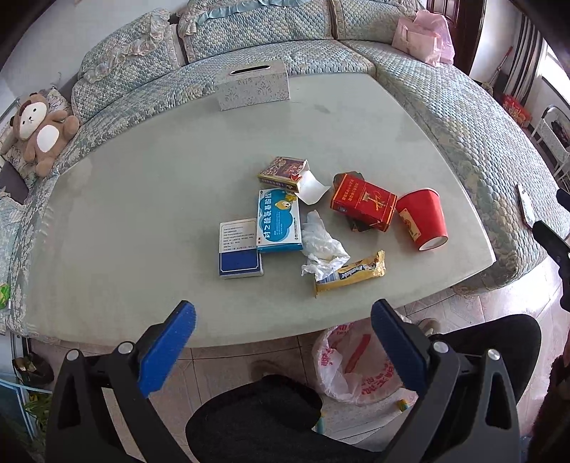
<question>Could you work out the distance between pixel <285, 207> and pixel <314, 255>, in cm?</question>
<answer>About 8.7 cm.</answer>
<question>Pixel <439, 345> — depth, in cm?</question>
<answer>I'd say 6.3 cm.</answer>
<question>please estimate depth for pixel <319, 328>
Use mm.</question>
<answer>About 276 mm.</answer>
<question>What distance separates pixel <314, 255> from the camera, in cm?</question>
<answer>I'd estimate 27.8 cm.</answer>
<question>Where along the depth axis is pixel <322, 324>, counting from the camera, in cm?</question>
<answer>27.7 cm, roughly.</answer>
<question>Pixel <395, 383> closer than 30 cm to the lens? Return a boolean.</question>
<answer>false</answer>
